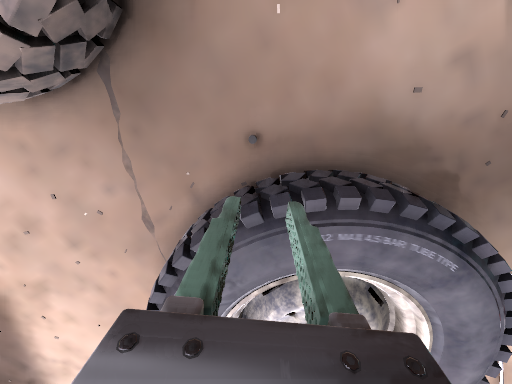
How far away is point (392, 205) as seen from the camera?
22.5 centimetres

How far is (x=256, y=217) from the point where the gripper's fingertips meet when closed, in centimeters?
6.9

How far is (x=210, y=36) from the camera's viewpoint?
0.271 metres

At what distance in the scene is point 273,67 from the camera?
282 mm

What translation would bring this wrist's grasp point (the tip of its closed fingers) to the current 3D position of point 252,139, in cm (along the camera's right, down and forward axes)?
(-1.1, -8.9, 13.7)

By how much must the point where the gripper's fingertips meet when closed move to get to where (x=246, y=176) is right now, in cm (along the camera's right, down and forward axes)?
(-2.1, -3.8, 17.1)

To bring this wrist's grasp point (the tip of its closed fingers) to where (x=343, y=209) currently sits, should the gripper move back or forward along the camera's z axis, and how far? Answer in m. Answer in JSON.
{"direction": "forward", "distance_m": 0.064}

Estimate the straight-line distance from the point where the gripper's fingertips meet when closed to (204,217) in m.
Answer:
0.162

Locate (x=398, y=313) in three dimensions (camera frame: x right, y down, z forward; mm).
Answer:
(229, 195, 338)

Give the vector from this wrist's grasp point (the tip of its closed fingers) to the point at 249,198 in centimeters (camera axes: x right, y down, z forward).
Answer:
(-1.4, -0.5, 9.4)

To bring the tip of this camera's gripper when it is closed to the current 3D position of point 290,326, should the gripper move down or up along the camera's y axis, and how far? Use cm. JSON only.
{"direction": "down", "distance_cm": 2.3}

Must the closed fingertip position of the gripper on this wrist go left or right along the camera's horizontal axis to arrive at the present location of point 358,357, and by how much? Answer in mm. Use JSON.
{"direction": "right", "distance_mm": 18}

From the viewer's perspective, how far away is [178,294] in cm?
7.5

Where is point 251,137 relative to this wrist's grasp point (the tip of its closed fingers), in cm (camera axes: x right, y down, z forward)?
(-1.3, -9.2, 13.6)

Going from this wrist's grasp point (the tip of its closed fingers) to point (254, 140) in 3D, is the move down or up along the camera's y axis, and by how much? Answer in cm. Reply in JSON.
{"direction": "up", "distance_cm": 8.8}

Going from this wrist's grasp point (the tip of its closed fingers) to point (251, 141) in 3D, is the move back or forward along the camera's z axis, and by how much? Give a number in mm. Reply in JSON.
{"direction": "forward", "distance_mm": 138}

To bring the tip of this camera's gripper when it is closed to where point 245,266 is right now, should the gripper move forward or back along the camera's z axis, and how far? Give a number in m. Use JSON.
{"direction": "forward", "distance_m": 0.081}
